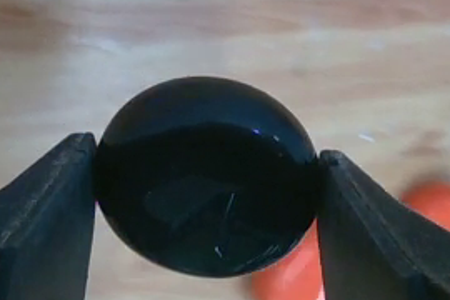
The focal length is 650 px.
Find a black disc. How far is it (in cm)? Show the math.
Position in the image: (207, 175)
Endpoints: (95, 176), (317, 176)
Size in pixels = 317 − 95 = 222 px
Real size ≈ 4.6 cm
Distance from the camera = focal length × real size ÷ size in pixels = 650 × 4.6 ÷ 222 = 13.5 cm
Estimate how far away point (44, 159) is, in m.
0.132
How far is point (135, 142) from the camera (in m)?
0.129
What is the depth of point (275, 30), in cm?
24.6
